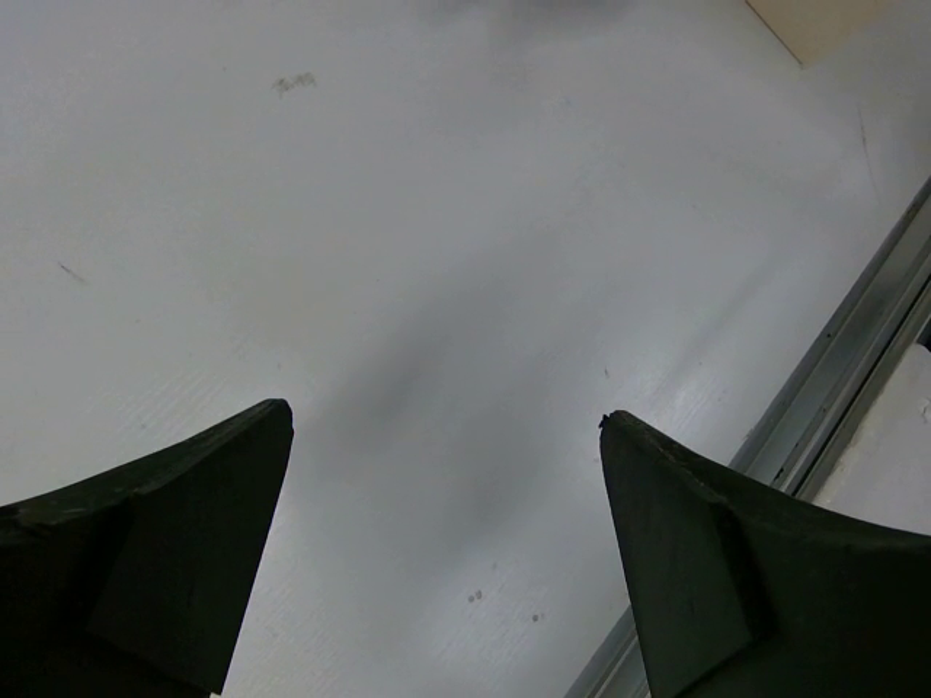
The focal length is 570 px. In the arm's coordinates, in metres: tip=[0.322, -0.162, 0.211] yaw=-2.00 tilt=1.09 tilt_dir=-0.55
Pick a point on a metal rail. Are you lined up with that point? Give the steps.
Metal rail: pixel (858, 356)
Where the gripper would land if lowered vertically: (380, 443)
Error right in the image ≈ 0.365 m
Error up in the image ≈ 0.072 m
Image right, in the arm's axes = (cos(yaw), sin(yaw)) = (cos(-2.00), sin(-2.00)) = (-0.416, -0.909)
Image up, in the arm's axes = (-sin(yaw), cos(yaw)) = (0.909, -0.416)
Move = error right * image right + error up * image up = 0.365 * (-0.416, -0.909) + 0.072 * (0.909, -0.416) = (-0.086, -0.362) m
Target = tip + move = (0.322, -0.162) + (-0.086, -0.362) = (0.236, -0.524) m
Distance to move = sqrt((-0.086)^2 + (-0.362)^2) = 0.372 m
Lined up (within 0.02 m)? 0.372 >= 0.02, so no
